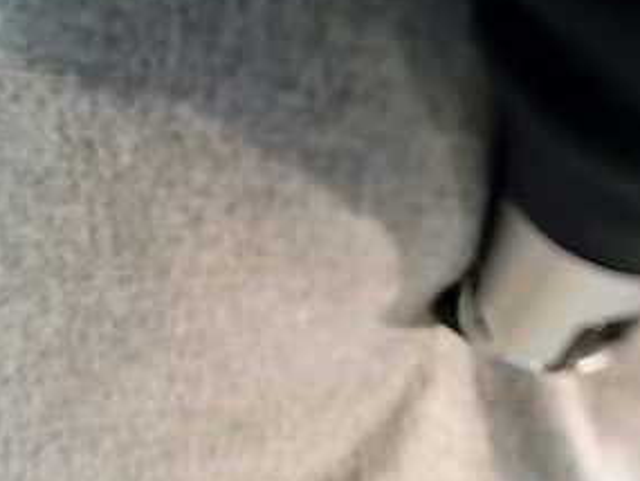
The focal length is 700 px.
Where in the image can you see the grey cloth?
(70, 354)

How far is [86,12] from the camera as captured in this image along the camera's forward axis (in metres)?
0.085

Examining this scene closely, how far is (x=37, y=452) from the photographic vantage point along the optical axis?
0.098 m

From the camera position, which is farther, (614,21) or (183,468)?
(183,468)

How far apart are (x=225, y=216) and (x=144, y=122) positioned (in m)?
0.015

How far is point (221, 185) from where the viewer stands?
0.089 metres

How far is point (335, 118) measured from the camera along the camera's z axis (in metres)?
0.087

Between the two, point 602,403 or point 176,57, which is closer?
point 176,57

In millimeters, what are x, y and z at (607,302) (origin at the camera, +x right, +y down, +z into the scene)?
(37, 8, 87)

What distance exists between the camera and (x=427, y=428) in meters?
0.107

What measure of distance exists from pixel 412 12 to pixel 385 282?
3.6 centimetres

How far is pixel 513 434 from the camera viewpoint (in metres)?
0.112

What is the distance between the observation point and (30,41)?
8.7 cm

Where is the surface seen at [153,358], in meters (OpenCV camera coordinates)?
(-0.021, 0.015, 0.095)

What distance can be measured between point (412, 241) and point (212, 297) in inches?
1.06

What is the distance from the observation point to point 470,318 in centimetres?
10.1

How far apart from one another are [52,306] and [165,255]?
1.6cm
